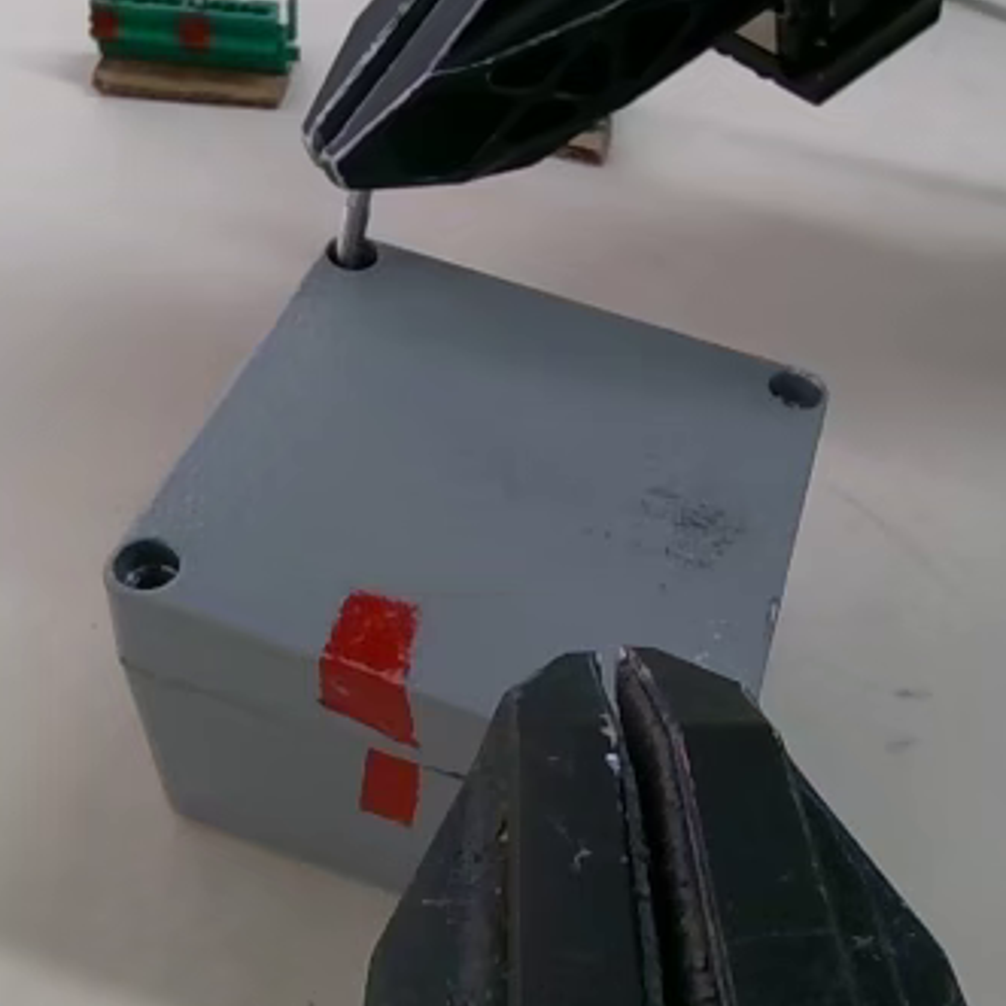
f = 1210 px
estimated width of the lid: 0.074 metres
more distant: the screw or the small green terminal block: the small green terminal block
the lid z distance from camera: 0.151 metres
